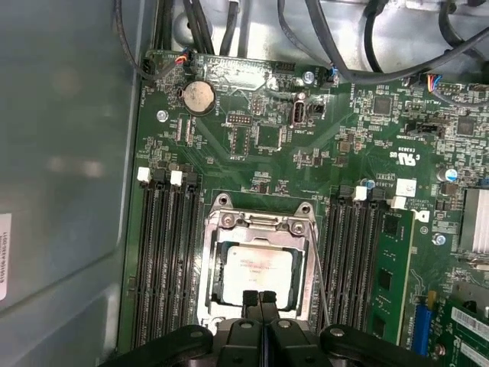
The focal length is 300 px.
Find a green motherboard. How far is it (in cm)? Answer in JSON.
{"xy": [270, 137], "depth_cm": 20.3}
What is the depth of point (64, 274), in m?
0.139
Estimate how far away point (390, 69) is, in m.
0.215
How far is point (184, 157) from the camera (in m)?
0.203
